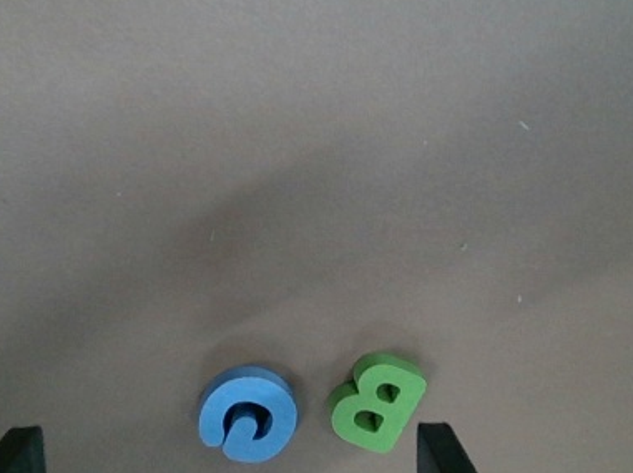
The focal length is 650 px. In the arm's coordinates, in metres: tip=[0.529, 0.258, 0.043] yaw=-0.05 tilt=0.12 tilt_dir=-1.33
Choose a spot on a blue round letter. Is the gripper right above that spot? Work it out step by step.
Blue round letter: at (243, 414)
Where the gripper would land: (233, 351)
Error right in the picture ≈ 0.003 m
Error up in the picture ≈ -0.020 m
Picture right, in the arm's axes = (cos(yaw), sin(yaw)) = (cos(-0.05), sin(-0.05)) = (0.999, -0.050)
Picture up, in the arm's axes = (-sin(yaw), cos(yaw)) = (0.050, 0.999)
Move = error right * picture right + error up * picture up = 0.003 * (0.999, -0.050) + (-0.020) * (0.050, 0.999) = (0.002, -0.020) m
Goal = tip + move = (0.529, 0.258) + (0.002, -0.020) = (0.531, 0.238) m
Distance to move = sqrt(0.002^2 + (-0.020)^2) = 0.02010 m
Lined up (within 0.02 m)? 0.02010 >= 0.02, so no
